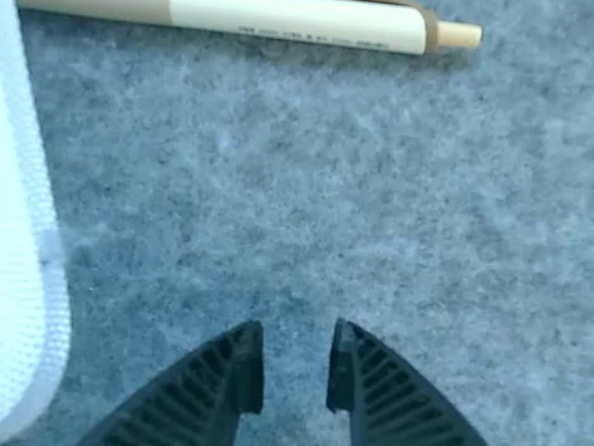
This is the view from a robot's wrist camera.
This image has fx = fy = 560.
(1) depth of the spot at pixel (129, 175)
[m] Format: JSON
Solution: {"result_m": 0.154}
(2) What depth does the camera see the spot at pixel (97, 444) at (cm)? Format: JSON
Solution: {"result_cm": 8.7}
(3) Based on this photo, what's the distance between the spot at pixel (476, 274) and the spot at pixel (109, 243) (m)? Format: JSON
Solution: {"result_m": 0.097}
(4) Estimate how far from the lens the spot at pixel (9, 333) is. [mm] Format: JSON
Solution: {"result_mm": 102}
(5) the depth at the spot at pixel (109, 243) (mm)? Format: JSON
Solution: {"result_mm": 151}
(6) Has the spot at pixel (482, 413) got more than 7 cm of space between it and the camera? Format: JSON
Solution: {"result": true}
